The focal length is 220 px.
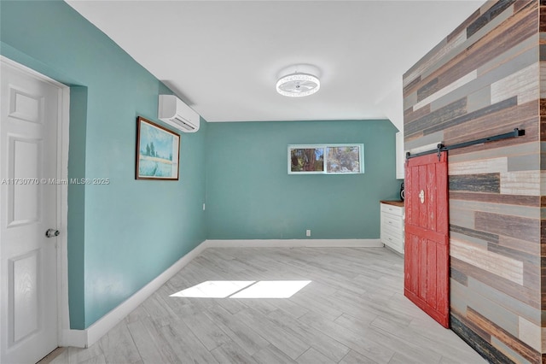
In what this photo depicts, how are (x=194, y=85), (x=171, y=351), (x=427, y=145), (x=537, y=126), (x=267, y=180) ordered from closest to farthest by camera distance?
(x=537, y=126)
(x=171, y=351)
(x=427, y=145)
(x=194, y=85)
(x=267, y=180)

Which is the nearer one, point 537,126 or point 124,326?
point 537,126

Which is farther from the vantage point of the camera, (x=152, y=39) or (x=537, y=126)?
(x=152, y=39)

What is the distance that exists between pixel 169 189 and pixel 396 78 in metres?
3.30

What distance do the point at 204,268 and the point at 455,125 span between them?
139 inches

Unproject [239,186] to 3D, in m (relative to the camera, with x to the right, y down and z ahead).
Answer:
(-0.71, 0.10, 4.60)

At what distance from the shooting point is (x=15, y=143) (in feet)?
4.81

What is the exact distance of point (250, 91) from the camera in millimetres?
3064

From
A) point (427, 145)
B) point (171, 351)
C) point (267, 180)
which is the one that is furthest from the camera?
point (267, 180)

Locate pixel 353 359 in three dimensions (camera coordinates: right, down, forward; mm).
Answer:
(595, 1307, 1605)

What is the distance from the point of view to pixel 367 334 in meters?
1.87

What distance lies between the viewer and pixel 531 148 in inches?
51.1

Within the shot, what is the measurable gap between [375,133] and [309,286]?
3325 millimetres

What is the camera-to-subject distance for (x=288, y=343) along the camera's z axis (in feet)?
5.84

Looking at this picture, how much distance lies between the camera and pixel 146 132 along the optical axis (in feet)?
8.14

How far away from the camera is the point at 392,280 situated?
114 inches

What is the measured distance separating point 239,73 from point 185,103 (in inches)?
43.4

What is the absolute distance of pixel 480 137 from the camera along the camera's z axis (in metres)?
1.63

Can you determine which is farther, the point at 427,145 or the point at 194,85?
the point at 194,85

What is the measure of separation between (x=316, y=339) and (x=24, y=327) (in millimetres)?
2136

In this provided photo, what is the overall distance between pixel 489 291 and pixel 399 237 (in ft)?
7.54

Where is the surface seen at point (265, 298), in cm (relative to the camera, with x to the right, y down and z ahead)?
(-8, 133, 248)

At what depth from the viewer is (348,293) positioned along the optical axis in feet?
8.46
